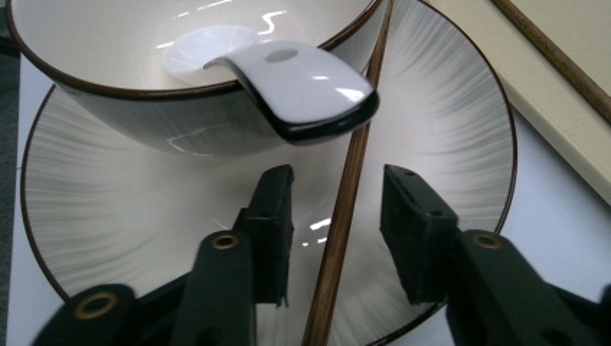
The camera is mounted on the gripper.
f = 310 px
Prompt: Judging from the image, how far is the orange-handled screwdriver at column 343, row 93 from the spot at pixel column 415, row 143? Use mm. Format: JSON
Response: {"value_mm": null}

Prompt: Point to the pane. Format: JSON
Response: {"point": null}

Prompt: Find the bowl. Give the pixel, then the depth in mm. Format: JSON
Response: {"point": [143, 108], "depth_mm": 73}

